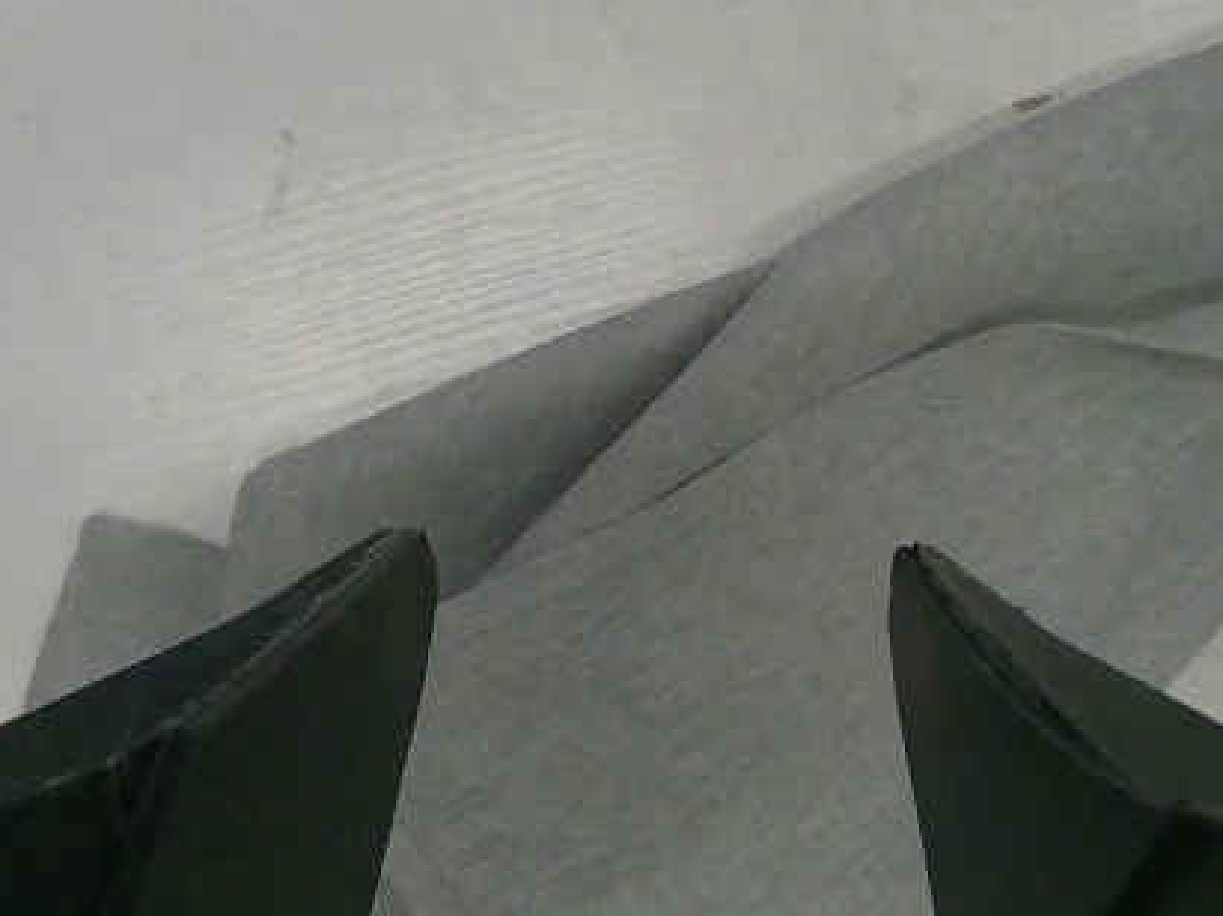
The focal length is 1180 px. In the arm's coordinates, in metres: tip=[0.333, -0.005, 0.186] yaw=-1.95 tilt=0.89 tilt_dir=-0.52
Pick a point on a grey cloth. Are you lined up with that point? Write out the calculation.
Grey cloth: pixel (1090, 358)
Spot straight below the gripper: (580, 493)
Error right in the picture ~ 0.146 m
Error up in the picture ~ 0.039 m
Picture right, in the arm's axes = (cos(yaw), sin(yaw)) = (cos(-1.95), sin(-1.95)) = (-0.370, -0.929)
Picture up, in the arm's axes = (-sin(yaw), cos(yaw)) = (0.929, -0.370)
Move = error right * picture right + error up * picture up = 0.146 * (-0.370, -0.929) + 0.039 * (0.929, -0.370) = (-0.018, -0.150) m
New position = tip + move = (0.333, -0.005) + (-0.018, -0.150) = (0.315, -0.155) m
Length of the move = sqrt((-0.018)**2 + (-0.150)**2) = 0.151 m
Lined up (within 0.02 m)? 0.151 >= 0.02, so no
